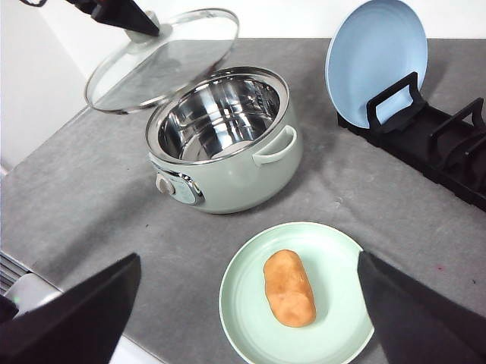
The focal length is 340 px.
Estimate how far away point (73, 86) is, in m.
1.57
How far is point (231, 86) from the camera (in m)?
0.59
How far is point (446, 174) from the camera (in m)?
0.48
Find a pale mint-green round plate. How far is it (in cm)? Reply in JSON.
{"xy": [339, 333], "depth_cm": 40.1}
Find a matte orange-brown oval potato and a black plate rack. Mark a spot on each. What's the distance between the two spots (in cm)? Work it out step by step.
Matte orange-brown oval potato: pixel (287, 286), depth ≈ 40.4 cm
Black plate rack: pixel (444, 147), depth ≈ 52.3 cm
Offset in the image plane ≈ 30.6 cm
Depth offset = 52.3 - 40.4 = 11.9 cm
Straight-line distance = √(offset in the image plane² + depth offset²) = √(30.6² + 11.9²) = 32.8 cm
